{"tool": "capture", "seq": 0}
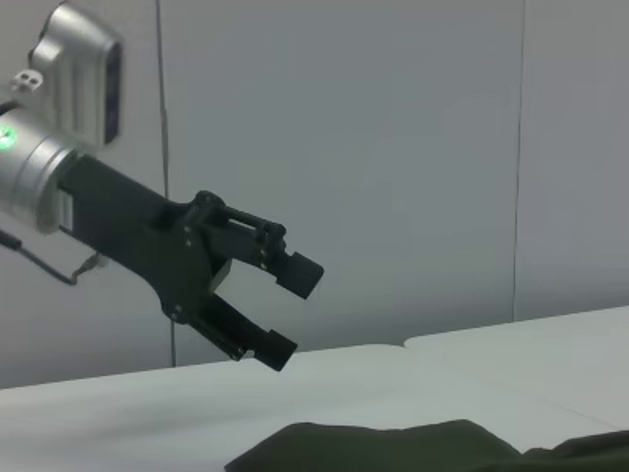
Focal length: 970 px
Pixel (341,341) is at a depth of 0.983m.
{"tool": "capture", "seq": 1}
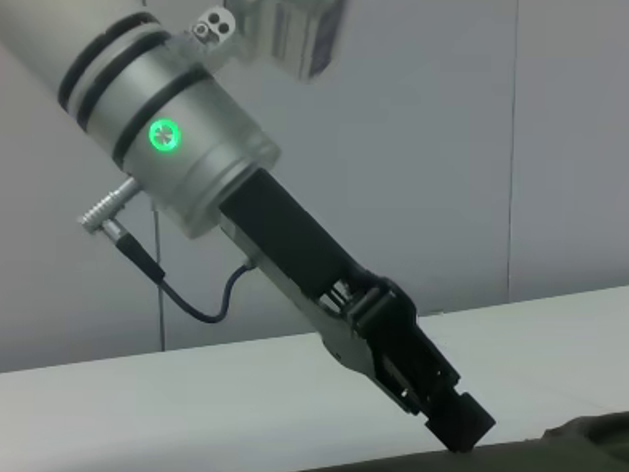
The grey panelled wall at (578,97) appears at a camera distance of 1.050m.
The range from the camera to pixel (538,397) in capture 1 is 0.693m.
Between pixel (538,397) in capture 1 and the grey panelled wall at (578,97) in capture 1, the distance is 0.459m.
